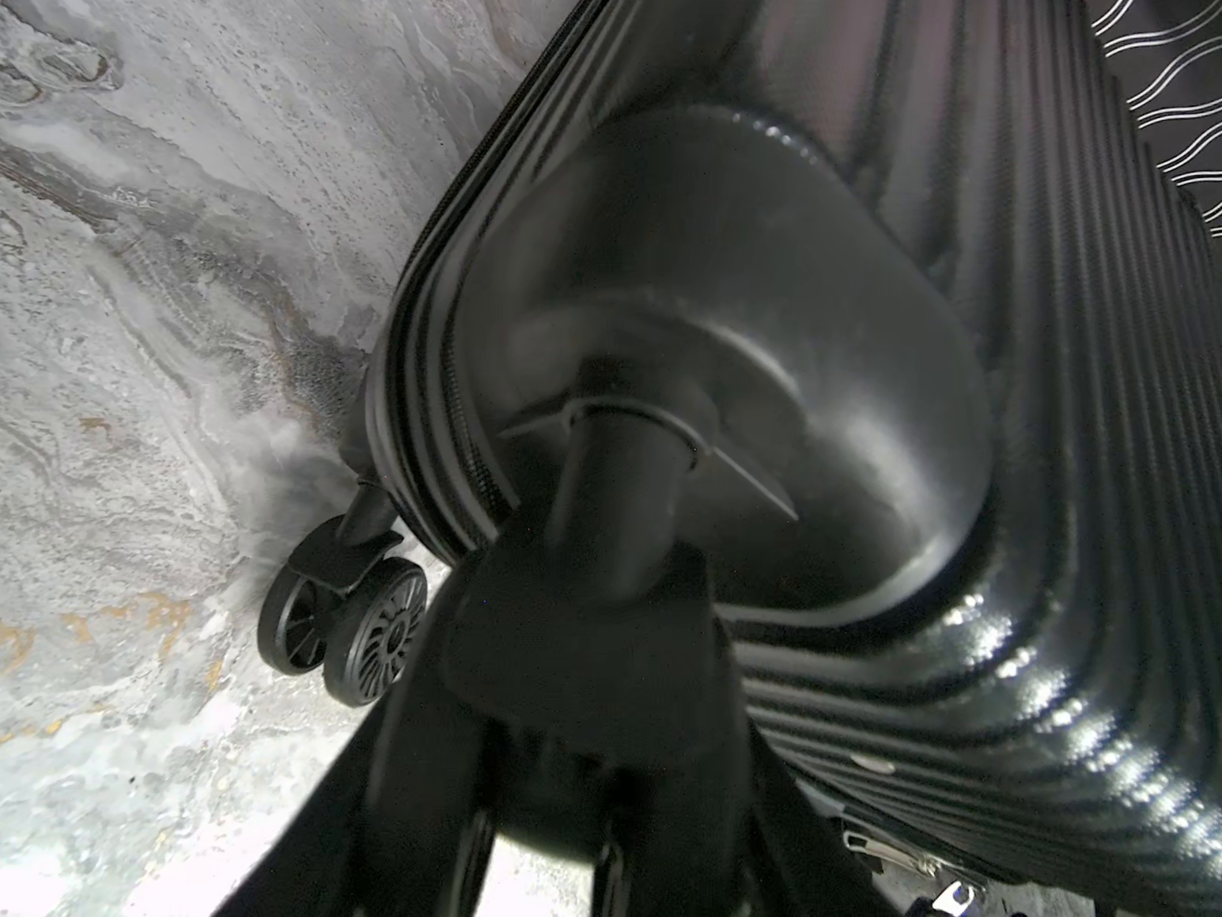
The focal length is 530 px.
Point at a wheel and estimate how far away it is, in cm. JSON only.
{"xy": [300, 605], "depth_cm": 20.9}
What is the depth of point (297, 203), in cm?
25.4
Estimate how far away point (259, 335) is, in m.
0.237
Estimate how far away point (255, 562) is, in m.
0.223
